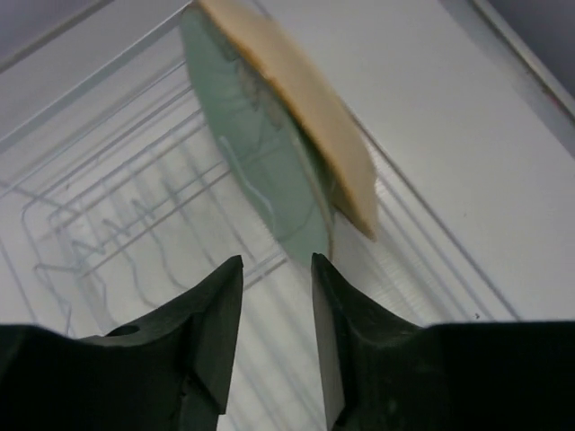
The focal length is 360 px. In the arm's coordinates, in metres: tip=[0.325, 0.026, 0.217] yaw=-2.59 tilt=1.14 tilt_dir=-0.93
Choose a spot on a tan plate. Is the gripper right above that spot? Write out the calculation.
Tan plate: pixel (258, 38)
Spot straight below the gripper: (321, 289)
Gap right in the picture: about -0.006 m
Gap up in the picture: about 0.101 m
Picture right, in the arm's axes = (cos(yaw), sin(yaw)) = (cos(-2.59), sin(-2.59)) = (-0.852, -0.524)
Picture up, in the arm's axes = (-sin(yaw), cos(yaw)) = (0.524, -0.852)
Move = gap right * picture right + gap up * picture up = -0.006 * (-0.852, -0.524) + 0.101 * (0.524, -0.852) = (0.058, -0.083) m
Target = tip + move = (0.325, 0.026) + (0.058, -0.083) = (0.383, -0.057) m
Distance to move = sqrt(0.058^2 + (-0.083)^2) = 0.101 m
Lined up (within 0.02 m)? 0.101 >= 0.02, so no
